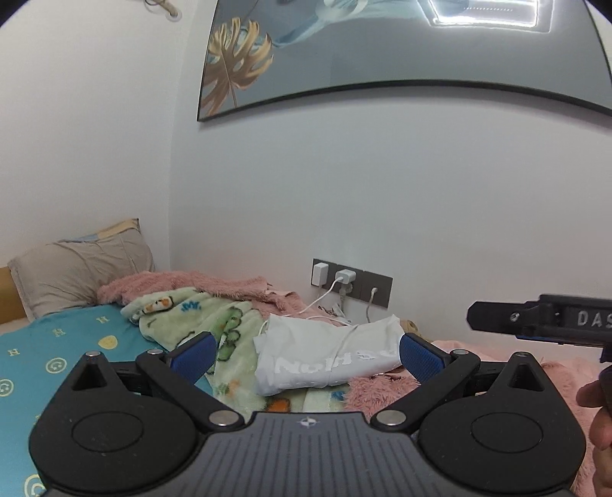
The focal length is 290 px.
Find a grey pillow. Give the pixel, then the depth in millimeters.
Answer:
[77,272], 897 millimeters

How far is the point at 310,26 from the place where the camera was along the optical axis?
704mm

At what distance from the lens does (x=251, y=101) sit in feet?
2.992

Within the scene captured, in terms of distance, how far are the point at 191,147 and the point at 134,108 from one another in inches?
16.18

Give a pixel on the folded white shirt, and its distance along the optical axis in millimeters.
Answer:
(325, 358), 507 millimeters

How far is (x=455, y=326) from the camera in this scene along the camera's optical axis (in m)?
0.688

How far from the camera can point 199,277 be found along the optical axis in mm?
998

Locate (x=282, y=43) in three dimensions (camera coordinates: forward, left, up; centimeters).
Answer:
(78.3, 9.6, 80.1)

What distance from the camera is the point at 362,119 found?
0.735m

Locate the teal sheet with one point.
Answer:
(50,352)

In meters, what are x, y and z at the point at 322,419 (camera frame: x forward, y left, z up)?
(0.061, -0.003, -0.036)

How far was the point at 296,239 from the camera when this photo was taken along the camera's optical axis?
950 mm

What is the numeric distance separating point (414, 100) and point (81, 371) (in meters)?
0.830

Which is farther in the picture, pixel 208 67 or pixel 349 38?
pixel 208 67

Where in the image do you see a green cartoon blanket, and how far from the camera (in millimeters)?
[191, 325], 799 millimeters

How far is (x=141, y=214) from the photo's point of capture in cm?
129.1

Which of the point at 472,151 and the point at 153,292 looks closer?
the point at 472,151

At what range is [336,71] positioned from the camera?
700mm

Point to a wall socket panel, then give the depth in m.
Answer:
[357,285], 0.847 m

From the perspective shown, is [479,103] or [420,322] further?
[420,322]

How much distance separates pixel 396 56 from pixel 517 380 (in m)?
0.815

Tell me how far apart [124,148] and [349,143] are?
1113 mm
